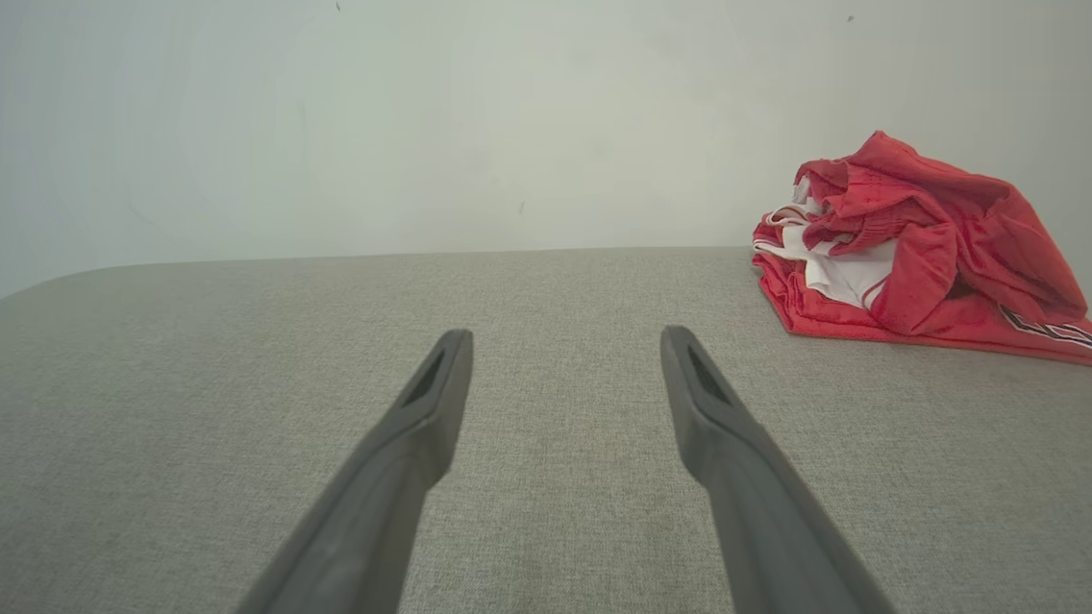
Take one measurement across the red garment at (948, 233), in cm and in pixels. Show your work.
Actual size ≈ 10.6 cm
Opposite edges: (936, 345), (956, 168)
Size in pixels = √((956 - 936)² + (345 - 168)²) = 178 px
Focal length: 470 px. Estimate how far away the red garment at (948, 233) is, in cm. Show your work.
Distance = focal length · actual size / size in pixels = 470 · 10.6 / 178 = 28.0 cm
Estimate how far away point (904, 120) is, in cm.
54.7
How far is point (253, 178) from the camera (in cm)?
63.6
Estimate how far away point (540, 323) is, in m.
0.33
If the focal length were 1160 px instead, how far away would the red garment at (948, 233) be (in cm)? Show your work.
Distance = focal length · actual size / size in pixels = 1160 · 10.6 / 178 = 69.1 cm
